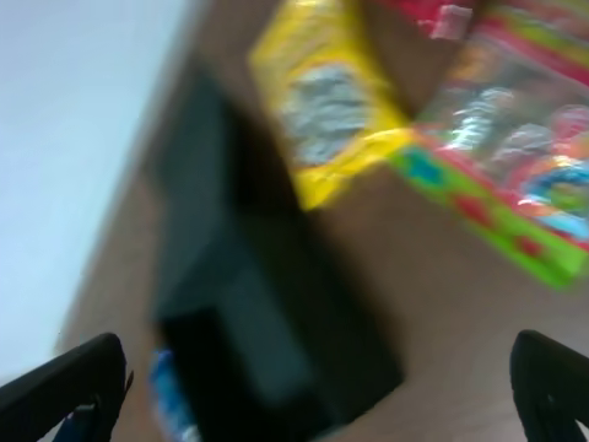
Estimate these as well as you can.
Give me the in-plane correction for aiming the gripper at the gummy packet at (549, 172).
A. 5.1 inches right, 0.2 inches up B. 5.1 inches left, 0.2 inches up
A
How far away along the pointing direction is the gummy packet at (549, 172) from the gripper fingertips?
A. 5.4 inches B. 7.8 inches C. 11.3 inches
A
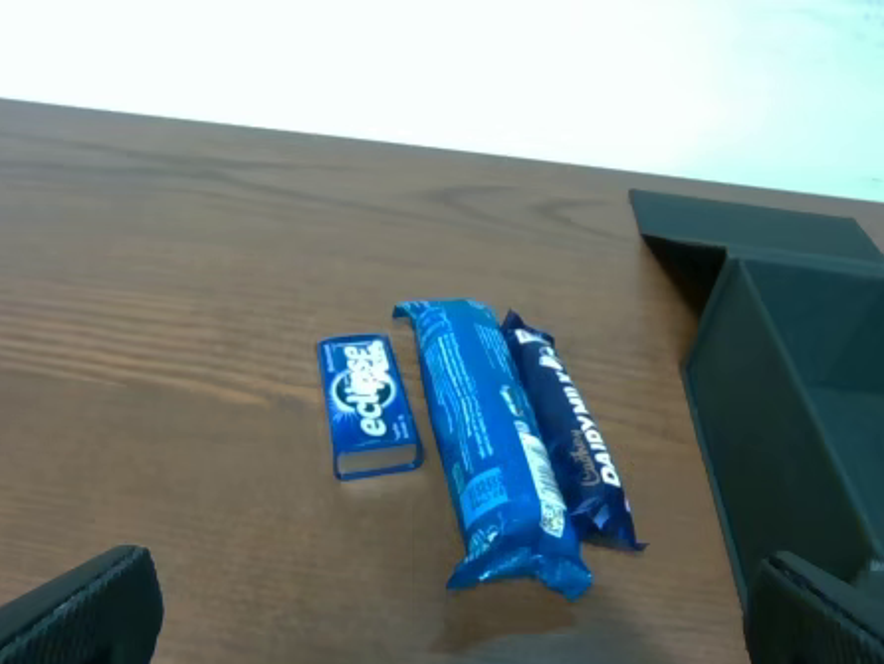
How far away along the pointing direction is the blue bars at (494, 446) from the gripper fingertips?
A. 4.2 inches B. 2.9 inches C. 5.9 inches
C
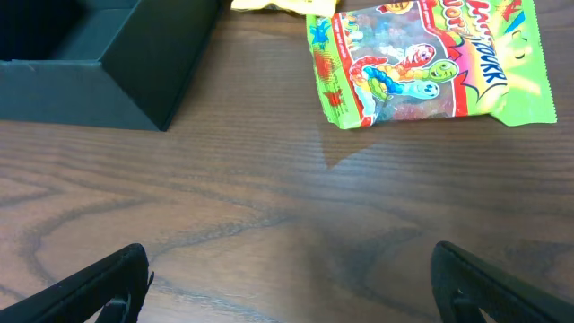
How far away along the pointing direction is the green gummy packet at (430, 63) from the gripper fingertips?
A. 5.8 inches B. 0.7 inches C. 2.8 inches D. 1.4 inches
A
